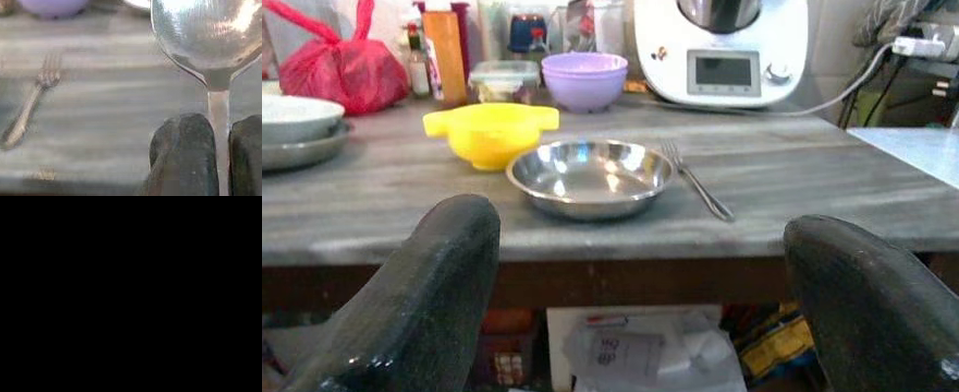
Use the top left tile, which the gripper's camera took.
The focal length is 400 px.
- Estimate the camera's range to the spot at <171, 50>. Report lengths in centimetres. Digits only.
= 12.5
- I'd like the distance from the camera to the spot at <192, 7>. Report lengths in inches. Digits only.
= 4.7
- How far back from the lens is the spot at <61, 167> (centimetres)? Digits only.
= 29.8
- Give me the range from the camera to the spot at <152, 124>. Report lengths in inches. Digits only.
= 13.5
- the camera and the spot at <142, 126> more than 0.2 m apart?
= Yes.
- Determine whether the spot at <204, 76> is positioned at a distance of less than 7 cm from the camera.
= No.
